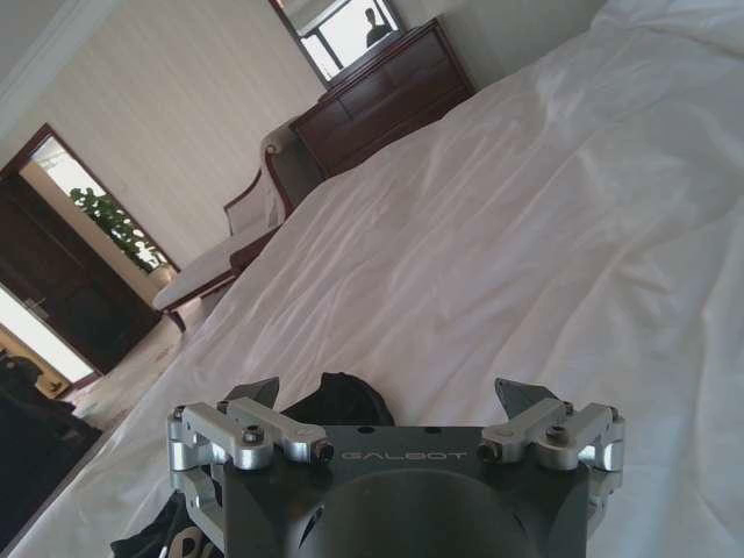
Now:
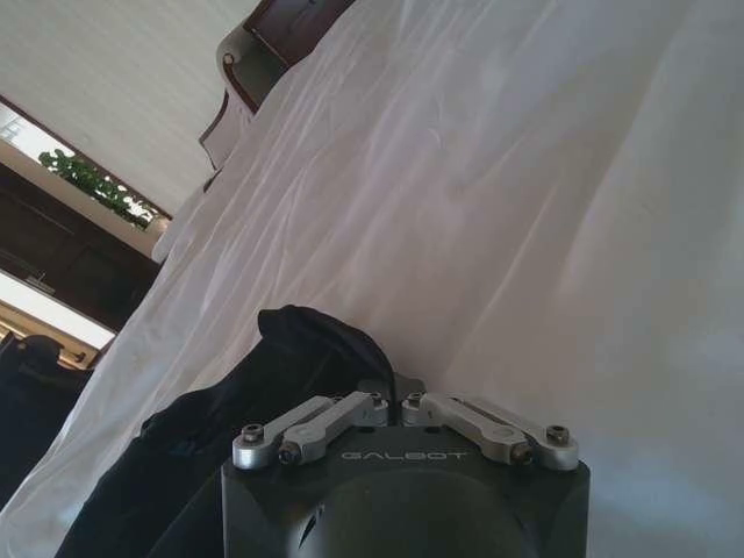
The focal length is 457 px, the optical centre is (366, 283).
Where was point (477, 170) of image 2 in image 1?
[452, 318]
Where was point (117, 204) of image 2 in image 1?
[129, 246]
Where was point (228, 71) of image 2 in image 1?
[268, 160]
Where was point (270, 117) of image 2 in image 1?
[307, 220]
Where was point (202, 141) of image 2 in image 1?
[227, 208]
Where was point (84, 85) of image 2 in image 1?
[134, 141]
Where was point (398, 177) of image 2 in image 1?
[408, 308]
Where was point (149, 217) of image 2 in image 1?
[155, 264]
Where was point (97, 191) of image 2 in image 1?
[113, 231]
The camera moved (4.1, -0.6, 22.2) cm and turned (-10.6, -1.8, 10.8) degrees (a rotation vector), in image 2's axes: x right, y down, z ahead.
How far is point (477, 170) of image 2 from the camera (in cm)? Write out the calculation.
Match in image 1: (452, 318)
Lens distortion: small
Without the rotation = (452, 318) rotated by (10.6, 1.8, -10.8) degrees = (465, 215)
Parallax in y = 215 - 170 = 45 px
Pixels from centre = 215 - 283 = -68 px
Depth = (focal length * move down - pixels from centre * move ahead) / parallax = (457 * (-0.6) - (-68) * 22.2) / 45 = (-274.2 - (-1509.6)) / 45 = 1235.4 / 45 = 27.5 cm
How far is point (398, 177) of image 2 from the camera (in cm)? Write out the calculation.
Match in image 1: (408, 308)
Lens distortion: small
Without the rotation = (408, 308) rotated by (10.6, 1.8, -10.8) degrees = (419, 214)
Parallax in y = 214 - 177 = 37 px
Pixels from centre = 214 - 283 = -69 px
Depth = (focal length * move down - pixels from centre * move ahead) / parallax = (457 * (-0.6) - (-69) * 22.2) / 37 = (-274.2 - (-1531.8)) / 37 = 1257.6 / 37 = 34.0 cm
